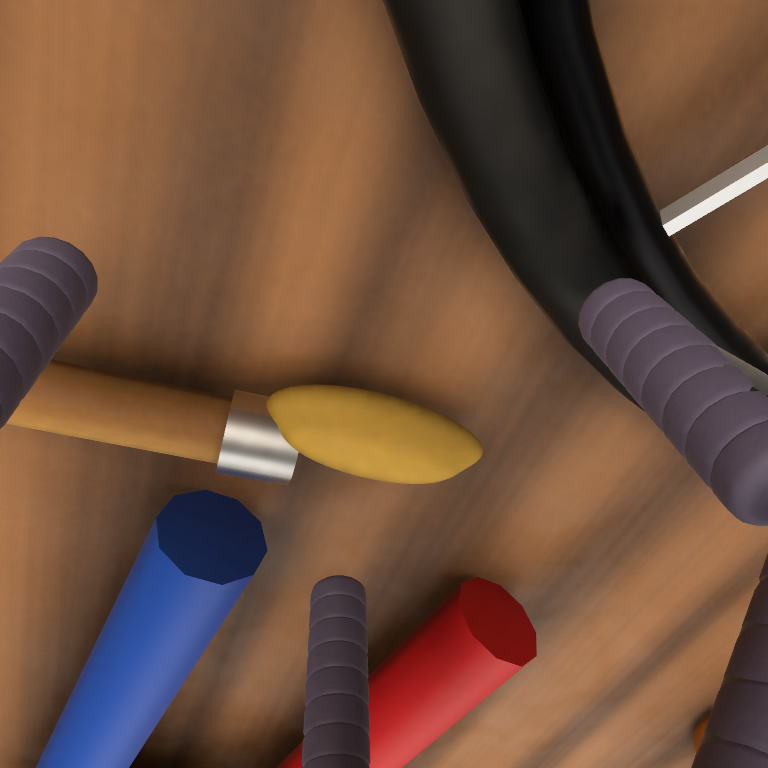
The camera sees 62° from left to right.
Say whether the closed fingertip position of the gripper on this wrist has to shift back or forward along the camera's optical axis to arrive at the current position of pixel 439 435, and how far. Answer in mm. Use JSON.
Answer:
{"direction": "forward", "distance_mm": 21}

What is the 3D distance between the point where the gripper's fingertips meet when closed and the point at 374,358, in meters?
0.03

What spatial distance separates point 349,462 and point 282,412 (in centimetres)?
1.9

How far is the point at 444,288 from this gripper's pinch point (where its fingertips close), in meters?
0.04

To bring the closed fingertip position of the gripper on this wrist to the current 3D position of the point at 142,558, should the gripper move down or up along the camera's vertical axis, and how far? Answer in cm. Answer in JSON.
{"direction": "down", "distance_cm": 3.9}

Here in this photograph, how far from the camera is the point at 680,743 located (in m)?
0.28

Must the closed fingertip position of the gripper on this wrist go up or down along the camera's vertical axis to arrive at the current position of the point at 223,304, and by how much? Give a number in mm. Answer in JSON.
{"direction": "up", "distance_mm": 23}

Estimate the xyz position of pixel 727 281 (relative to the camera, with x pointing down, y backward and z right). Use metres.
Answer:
(-0.023, -0.145, 0.078)

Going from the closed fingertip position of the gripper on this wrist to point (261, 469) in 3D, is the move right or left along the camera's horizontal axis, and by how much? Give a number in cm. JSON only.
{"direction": "left", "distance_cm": 2.1}

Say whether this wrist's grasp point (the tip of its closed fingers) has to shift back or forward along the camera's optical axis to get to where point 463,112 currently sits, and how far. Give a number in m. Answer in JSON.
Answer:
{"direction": "back", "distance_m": 0.027}

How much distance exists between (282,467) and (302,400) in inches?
0.64

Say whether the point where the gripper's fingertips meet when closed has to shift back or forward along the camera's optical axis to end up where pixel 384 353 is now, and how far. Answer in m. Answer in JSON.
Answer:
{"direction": "forward", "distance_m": 0.023}

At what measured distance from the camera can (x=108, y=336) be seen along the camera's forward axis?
14.6 cm

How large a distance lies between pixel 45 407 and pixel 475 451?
97 mm

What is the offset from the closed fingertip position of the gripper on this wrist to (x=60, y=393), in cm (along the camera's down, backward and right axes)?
(-0.3, -0.9, -6.2)

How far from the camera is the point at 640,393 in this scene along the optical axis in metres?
0.10

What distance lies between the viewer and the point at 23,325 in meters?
0.09

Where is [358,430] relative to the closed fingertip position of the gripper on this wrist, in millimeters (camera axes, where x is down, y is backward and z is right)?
(5, -14, 2)

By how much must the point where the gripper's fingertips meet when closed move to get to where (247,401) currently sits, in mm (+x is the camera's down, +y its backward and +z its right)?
(-1, -19, -24)

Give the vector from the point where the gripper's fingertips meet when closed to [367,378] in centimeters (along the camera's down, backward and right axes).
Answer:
(-0.7, -2.7, 0.3)
